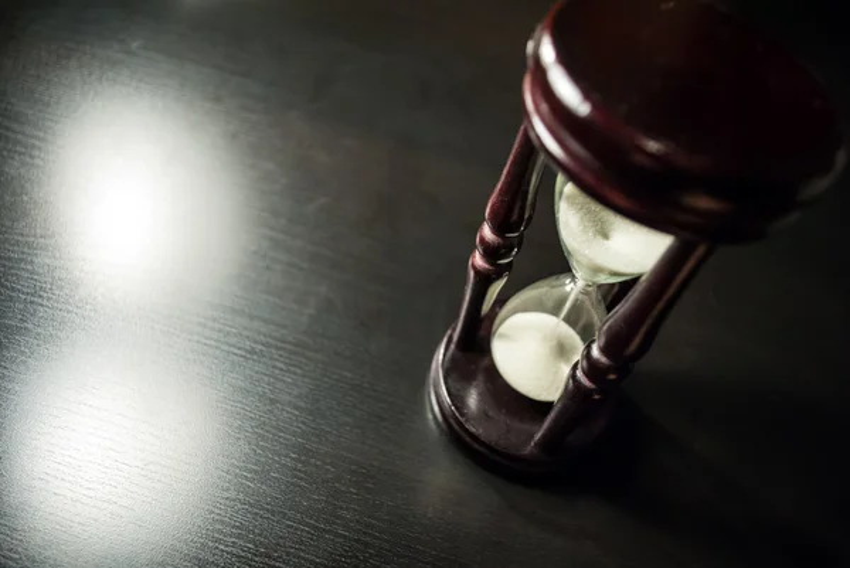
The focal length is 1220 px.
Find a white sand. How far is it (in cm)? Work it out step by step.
Position in the image: (605, 238)
Edges: (558, 211), (653, 264)
Span in pixels = sqrt((653 - 558)**2 + (264 - 211)**2) = 109 px
Real span ~ 3.9 cm
Distance = focal length * real span / span in pixels = 1220 * 3.9 / 109 = 43.7 cm
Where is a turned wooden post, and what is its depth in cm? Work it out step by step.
Position in the image: (497, 238)
Edges: (461, 349), (526, 128)
Span in pixels = sqrt((526 - 461)**2 + (349 - 128)**2) = 230 px
Real span ~ 8.9 cm
Distance = focal length * real span / span in pixels = 1220 * 8.9 / 230 = 47.2 cm
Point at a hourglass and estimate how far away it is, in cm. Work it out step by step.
Position in the image: (573, 295)
Edges: (513, 385), (618, 216)
Span in pixels = sqrt((618 - 513)**2 + (385 - 216)**2) = 199 px
Real span ~ 8.5 cm
Distance = focal length * real span / span in pixels = 1220 * 8.5 / 199 = 52.1 cm
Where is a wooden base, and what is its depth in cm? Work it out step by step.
Position in the image: (497, 411)
Edges: (432, 363), (568, 463)
Span in pixels = sqrt((568 - 432)**2 + (463 - 363)**2) = 169 px
Real span ~ 7.1 cm
Distance = focal length * real span / span in pixels = 1220 * 7.1 / 169 = 51.3 cm
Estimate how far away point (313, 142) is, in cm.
60.1
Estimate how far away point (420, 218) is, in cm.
57.9
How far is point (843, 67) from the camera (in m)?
0.72
